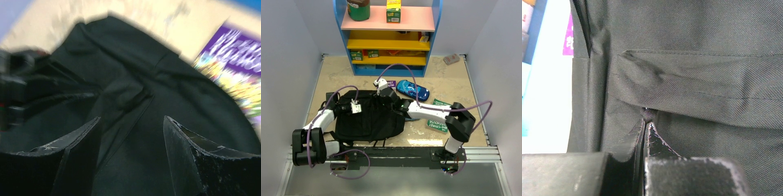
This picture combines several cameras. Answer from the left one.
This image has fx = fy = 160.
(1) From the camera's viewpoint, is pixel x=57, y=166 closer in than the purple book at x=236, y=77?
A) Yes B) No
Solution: A
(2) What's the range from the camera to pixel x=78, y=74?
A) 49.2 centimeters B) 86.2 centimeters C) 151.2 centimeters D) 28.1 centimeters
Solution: D
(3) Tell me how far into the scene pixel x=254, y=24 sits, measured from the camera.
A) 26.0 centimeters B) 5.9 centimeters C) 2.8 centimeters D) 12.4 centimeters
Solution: A
